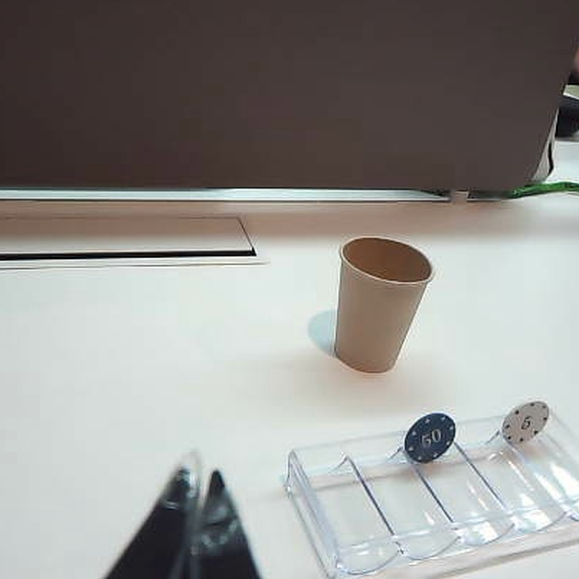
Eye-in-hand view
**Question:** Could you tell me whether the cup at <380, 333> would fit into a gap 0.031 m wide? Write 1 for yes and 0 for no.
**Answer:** 0

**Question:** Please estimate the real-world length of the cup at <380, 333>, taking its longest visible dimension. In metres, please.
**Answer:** 0.107

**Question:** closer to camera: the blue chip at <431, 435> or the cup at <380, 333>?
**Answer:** blue chip

